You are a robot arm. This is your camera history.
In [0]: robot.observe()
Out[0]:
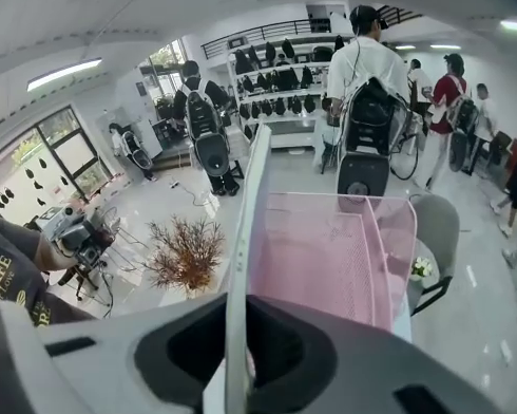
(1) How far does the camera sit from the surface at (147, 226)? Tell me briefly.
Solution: Roughly 6.9 feet.
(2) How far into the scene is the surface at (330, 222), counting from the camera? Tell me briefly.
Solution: It's 1.0 feet away.
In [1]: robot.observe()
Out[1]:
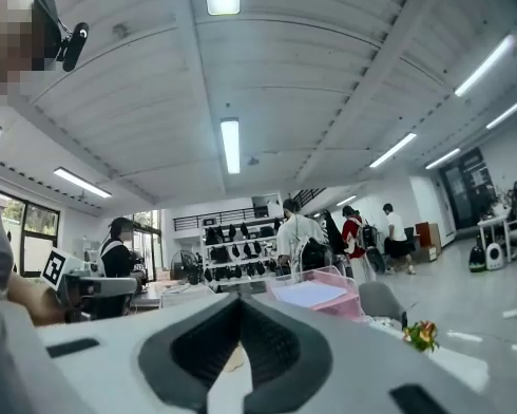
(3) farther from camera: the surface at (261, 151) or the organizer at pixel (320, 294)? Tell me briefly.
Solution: The surface at (261, 151) is the farther one.
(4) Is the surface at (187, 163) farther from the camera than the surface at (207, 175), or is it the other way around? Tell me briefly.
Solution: Looks like the surface at (207, 175).
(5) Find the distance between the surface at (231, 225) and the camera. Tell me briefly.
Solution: Roughly 10.9 feet from the viewpoint.
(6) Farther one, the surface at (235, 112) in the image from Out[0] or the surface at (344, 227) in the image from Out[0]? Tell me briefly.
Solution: The surface at (235, 112) in the image from Out[0] is deeper.
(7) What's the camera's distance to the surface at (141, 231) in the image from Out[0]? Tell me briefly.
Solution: Looks like 6.8 feet.
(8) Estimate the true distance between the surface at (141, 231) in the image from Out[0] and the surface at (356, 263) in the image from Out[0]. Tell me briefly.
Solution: My estimate is 8.8 feet.
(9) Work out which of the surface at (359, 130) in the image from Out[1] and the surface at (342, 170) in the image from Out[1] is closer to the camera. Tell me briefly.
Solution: Going with the surface at (359, 130) in the image from Out[1].
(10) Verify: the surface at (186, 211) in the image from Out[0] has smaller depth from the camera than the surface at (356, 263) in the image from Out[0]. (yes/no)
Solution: No.
